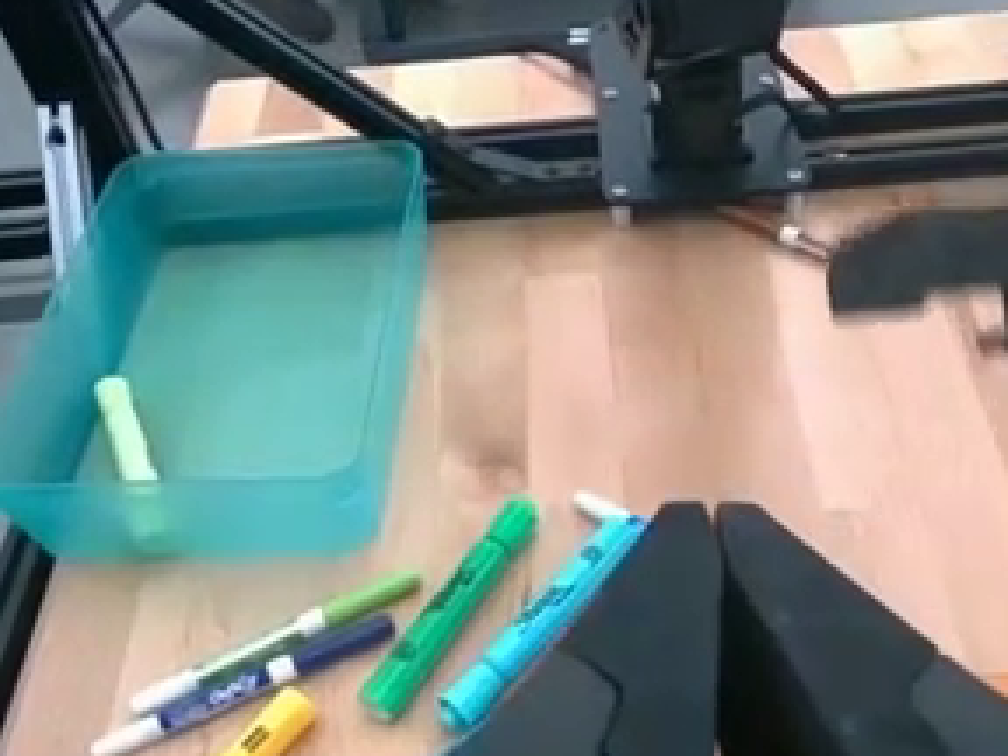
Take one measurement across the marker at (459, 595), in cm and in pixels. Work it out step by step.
True span: about 12.1 cm
Edge pixels: (373, 713), (528, 502)
Span in pixels = sqrt((528 - 373)^2 + (713 - 502)^2) = 262 px
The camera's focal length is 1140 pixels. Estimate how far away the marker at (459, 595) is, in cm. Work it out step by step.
Depth = focal length * true span / span in pixels = 1140 * 12.1 / 262 = 52.6 cm
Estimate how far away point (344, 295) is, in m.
0.679
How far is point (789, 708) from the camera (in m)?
0.075
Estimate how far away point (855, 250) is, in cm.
27.6
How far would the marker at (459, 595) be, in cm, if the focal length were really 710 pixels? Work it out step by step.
Depth = focal length * true span / span in pixels = 710 * 12.1 / 262 = 32.8 cm
